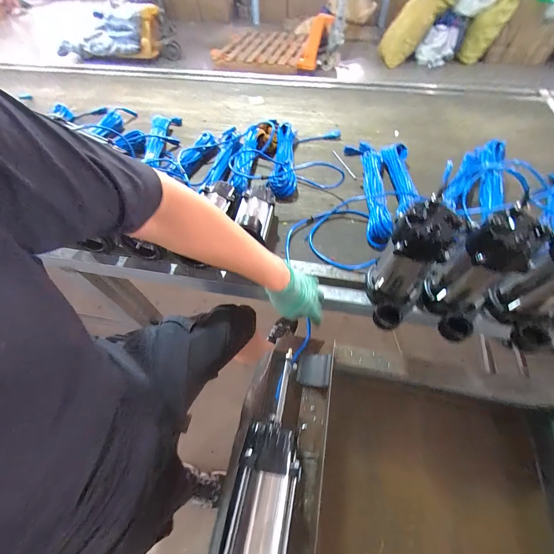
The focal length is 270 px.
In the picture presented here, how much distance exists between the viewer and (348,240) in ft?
2.351

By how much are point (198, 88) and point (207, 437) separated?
5.311 feet

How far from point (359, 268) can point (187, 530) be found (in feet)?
4.102

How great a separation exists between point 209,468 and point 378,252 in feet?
3.566

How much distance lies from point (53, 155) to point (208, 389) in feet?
3.755

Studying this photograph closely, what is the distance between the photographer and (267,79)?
127.5 cm

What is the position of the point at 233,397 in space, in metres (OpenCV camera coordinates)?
(-0.193, 0.539, 1.195)

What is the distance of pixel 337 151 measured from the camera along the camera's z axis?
0.942m

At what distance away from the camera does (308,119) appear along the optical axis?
1.129 m

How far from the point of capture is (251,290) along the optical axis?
26.14 inches

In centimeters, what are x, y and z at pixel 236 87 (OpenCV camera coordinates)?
(-19.8, -93.7, 130.4)

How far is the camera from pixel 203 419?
116.7cm

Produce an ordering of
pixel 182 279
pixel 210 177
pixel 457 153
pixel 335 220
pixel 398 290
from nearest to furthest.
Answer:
1. pixel 398 290
2. pixel 182 279
3. pixel 335 220
4. pixel 210 177
5. pixel 457 153

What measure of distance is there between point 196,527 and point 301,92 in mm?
1905

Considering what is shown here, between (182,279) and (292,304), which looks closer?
(292,304)

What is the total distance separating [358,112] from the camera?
112.8 centimetres

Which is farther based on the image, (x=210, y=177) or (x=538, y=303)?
(x=210, y=177)

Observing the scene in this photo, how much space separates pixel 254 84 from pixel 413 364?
4.679ft

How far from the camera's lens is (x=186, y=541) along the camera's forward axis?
41.28 inches

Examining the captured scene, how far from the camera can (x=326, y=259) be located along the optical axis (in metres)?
0.682

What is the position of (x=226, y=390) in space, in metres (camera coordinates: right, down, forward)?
(-0.227, 0.509, 1.200)

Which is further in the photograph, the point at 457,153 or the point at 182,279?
the point at 457,153

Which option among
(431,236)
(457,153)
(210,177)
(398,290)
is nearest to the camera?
(431,236)
